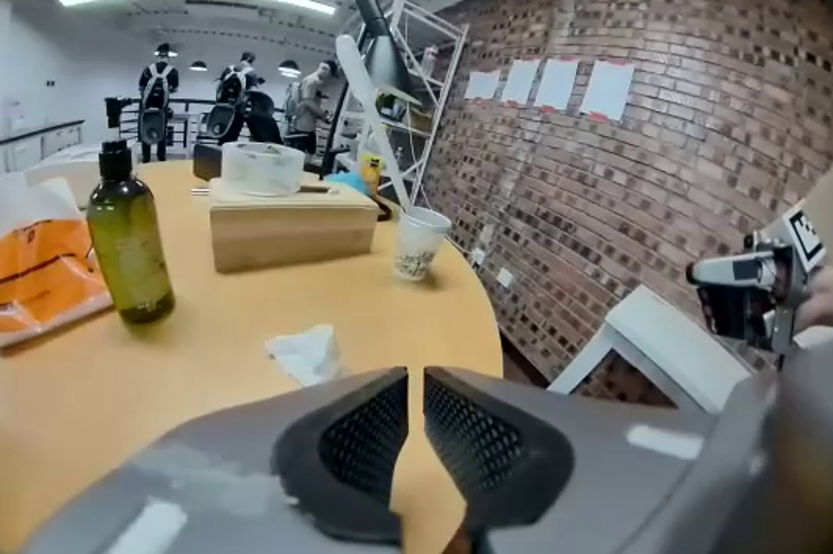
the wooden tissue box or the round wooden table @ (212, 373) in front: The round wooden table
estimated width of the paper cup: 6.2 cm
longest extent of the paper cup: 11.0 cm
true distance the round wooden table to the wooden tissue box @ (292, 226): 19.3 cm
